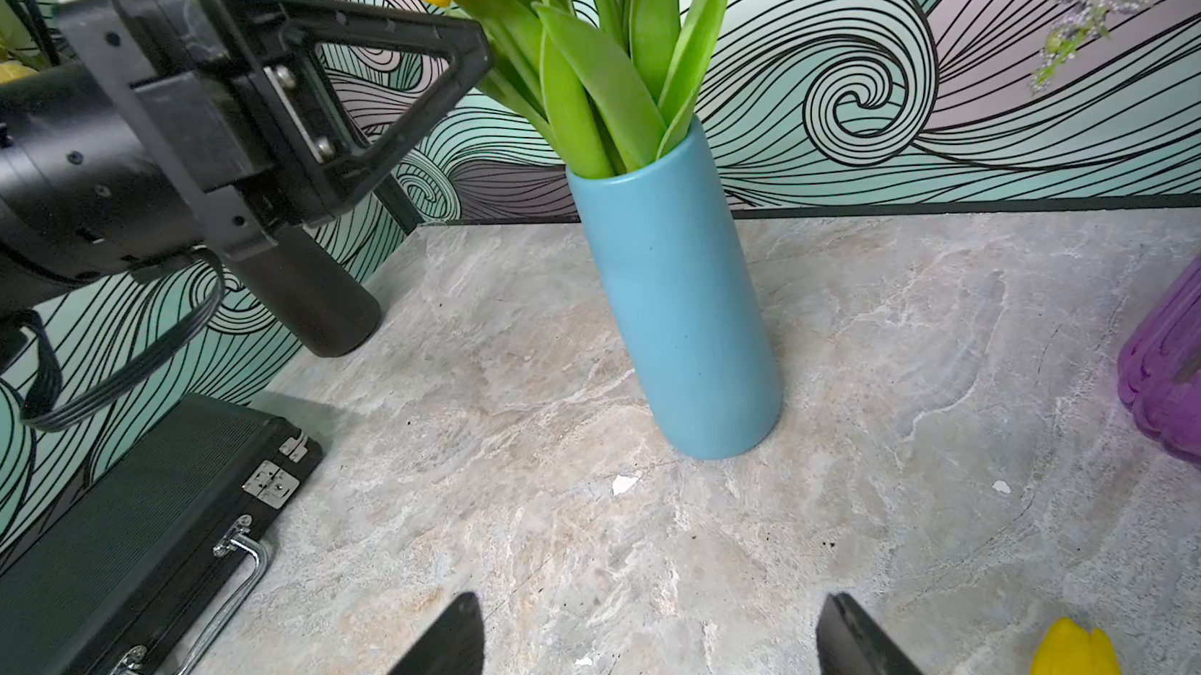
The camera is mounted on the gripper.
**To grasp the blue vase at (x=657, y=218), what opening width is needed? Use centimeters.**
Around 8.2 cm, I'd say.

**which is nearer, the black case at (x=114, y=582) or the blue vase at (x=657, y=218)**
The blue vase, I think.

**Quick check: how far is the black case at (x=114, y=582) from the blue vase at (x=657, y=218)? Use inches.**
Roughly 20.5 in in a straight line.

